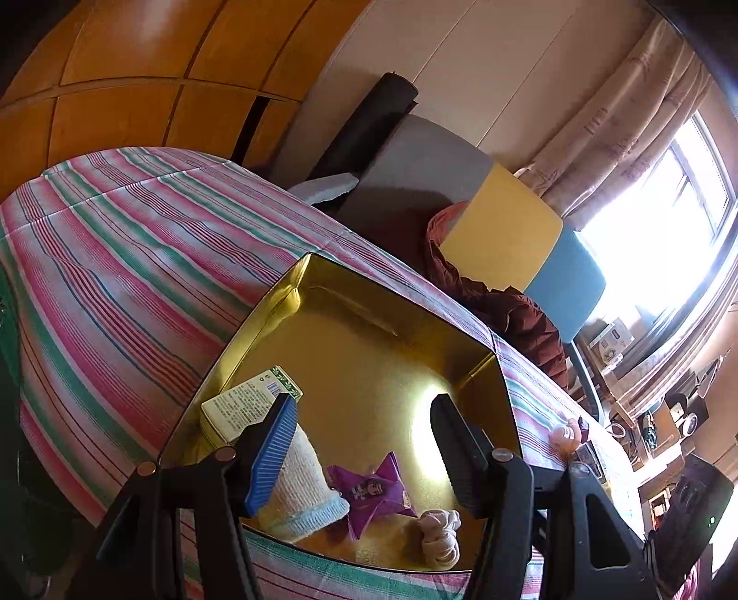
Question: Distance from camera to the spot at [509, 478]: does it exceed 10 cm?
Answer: nope

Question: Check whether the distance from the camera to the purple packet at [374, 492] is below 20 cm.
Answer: yep

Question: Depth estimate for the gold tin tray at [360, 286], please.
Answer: 33.1 cm

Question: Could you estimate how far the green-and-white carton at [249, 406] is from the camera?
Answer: 16.7 cm

